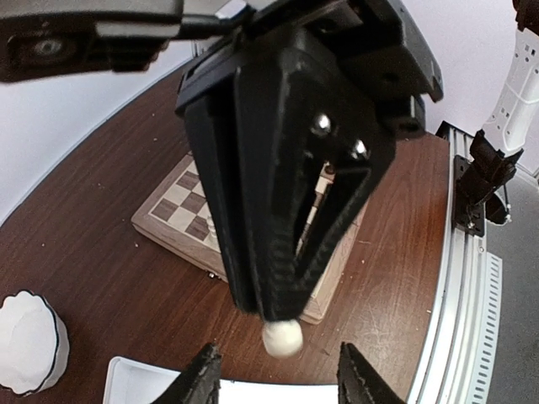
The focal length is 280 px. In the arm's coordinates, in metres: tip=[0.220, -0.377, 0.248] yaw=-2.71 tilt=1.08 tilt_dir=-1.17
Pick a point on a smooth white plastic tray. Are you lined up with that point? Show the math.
Smooth white plastic tray: at (136, 382)
Where the gripper would land if lowered straight down: (280, 357)
Gap right in the image ≈ -0.153 m
Gap up in the image ≈ -0.017 m
Image right, in the arm's axes = (cos(yaw), sin(yaw)) = (cos(-2.71), sin(-2.71)) = (-0.908, -0.418)
Image up, in the arm's axes = (-sin(yaw), cos(yaw)) = (0.418, -0.908)
Move = gap right * image right + gap up * image up = -0.153 * (-0.908, -0.418) + (-0.017) * (0.418, -0.908) = (0.132, 0.079) m
Target = tip + move = (0.220, -0.377) + (0.132, 0.079) = (0.352, -0.298) m
Distance to move = sqrt(0.132^2 + 0.079^2) = 0.154 m
Lined up (within 0.02 m)? 0.154 >= 0.02, so no
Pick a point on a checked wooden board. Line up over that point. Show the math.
Checked wooden board: at (173, 218)
Where the gripper would land if lowered straight down: (280, 357)
Gap right in the image ≈ -0.135 m
Gap up in the image ≈ 0.199 m
Image right, in the arm's axes = (cos(yaw), sin(yaw)) = (cos(-2.71), sin(-2.71)) = (-0.908, -0.418)
Image up, in the arm's axes = (-sin(yaw), cos(yaw)) = (0.418, -0.908)
Move = gap right * image right + gap up * image up = -0.135 * (-0.908, -0.418) + 0.199 * (0.418, -0.908) = (0.206, -0.124) m
Target = tip + move = (0.220, -0.377) + (0.206, -0.124) = (0.426, -0.501) m
Distance to move = sqrt(0.206^2 + (-0.124)^2) = 0.240 m
Lined up already (within 0.02 m)? 0.240 >= 0.02, so no
